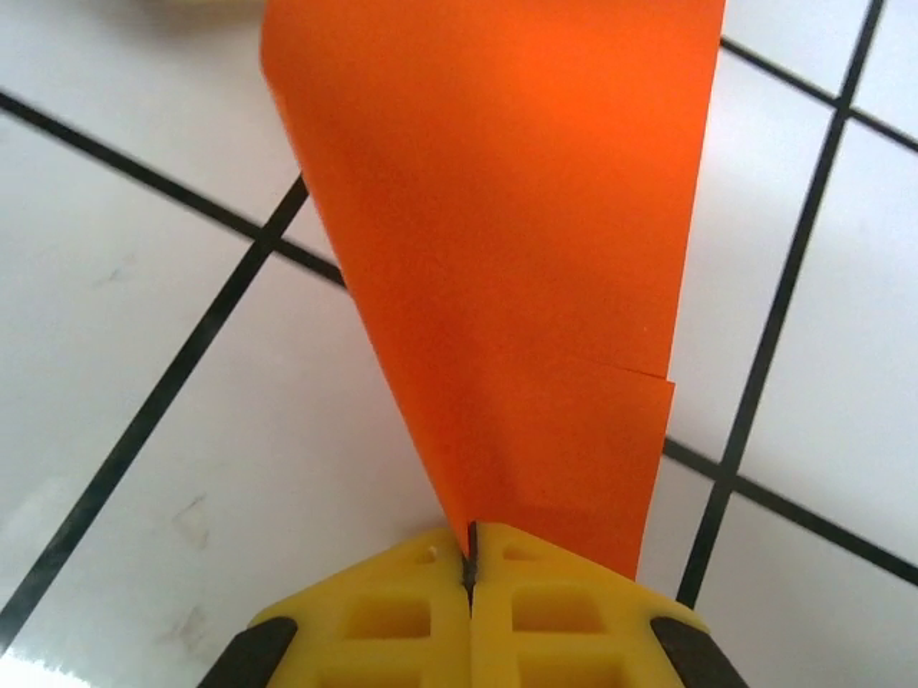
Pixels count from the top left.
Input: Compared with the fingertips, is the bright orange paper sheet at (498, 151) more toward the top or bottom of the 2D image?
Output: top
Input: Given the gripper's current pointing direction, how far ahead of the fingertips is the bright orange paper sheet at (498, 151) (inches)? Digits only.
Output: 2.1
